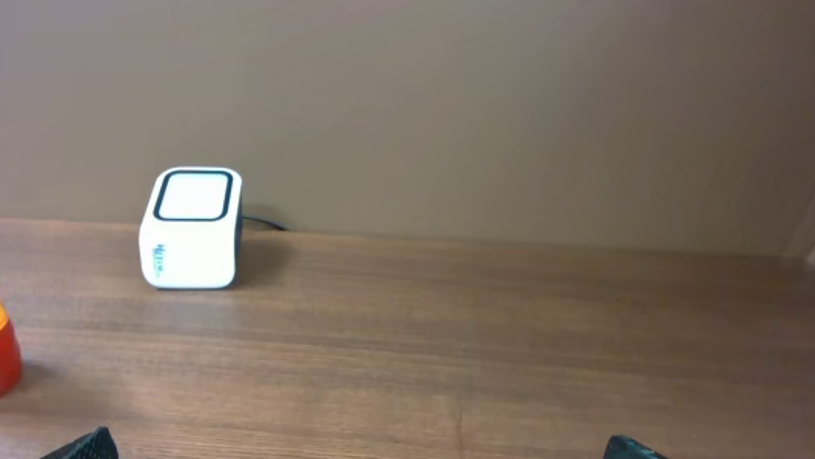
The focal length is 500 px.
A puck slides from the white scanner horizontally toward the right border of the image. Will it go over the image's central vertical line?
Answer:
yes
Taking x to grow rightward, would the offset dx = x_object - x_centre for the white scanner be negative or positive?
Answer:
negative
